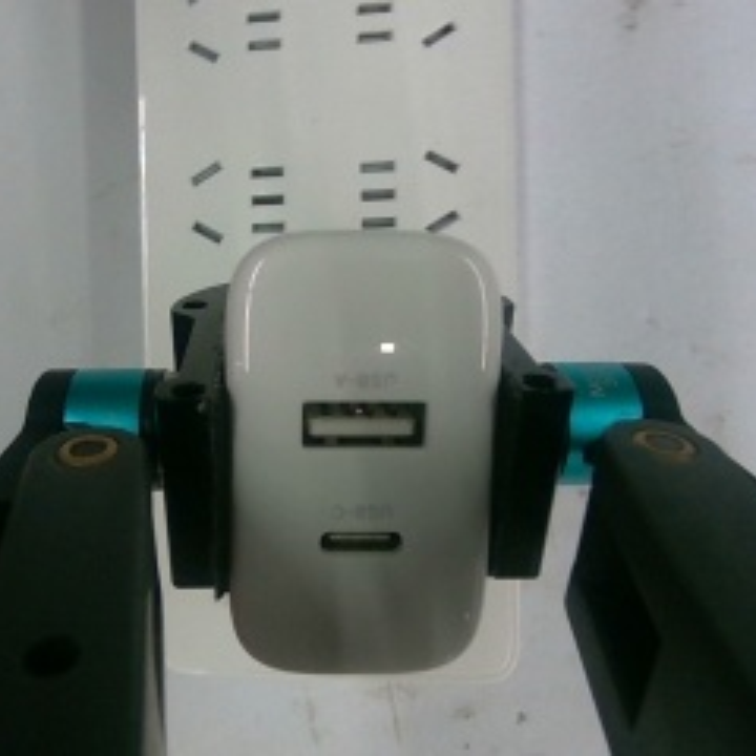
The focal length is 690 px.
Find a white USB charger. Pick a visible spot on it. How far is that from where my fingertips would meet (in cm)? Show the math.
Where the fingertips would meet: pixel (333, 417), depth ≈ 11.2 cm
White USB charger: pixel (360, 458), depth ≈ 7.1 cm
Forward = object depth − fingertip depth = 7.1 − 11.2 = -4.1 cm
Right of the fingertips ≈ 0.0 cm
Down from the fingertips ≈ 0.2 cm
Total distance = √(forward² + right² + down²) = √((-4.1)² + 0.0² + 0.2²) = 4.1 cm
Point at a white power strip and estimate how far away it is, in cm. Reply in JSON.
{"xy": [319, 108], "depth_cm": 15.6}
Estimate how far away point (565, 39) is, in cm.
17.8
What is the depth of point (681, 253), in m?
0.176
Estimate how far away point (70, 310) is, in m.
0.196
